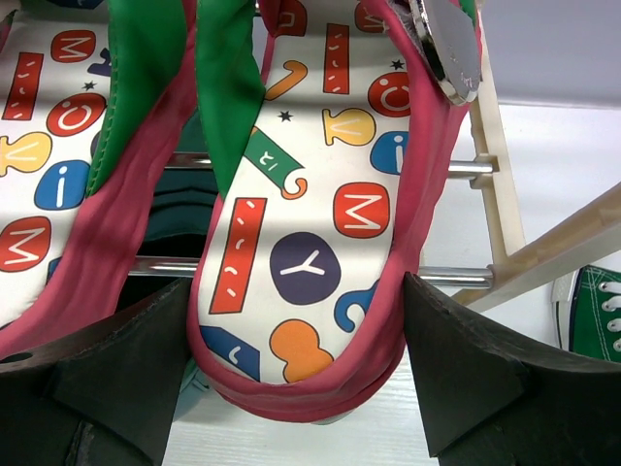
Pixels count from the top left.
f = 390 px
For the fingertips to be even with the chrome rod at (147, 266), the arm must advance 0.018 m.
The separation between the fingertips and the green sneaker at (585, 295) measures 0.299 m.
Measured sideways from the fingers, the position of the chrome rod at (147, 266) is 0.068 m to the left.
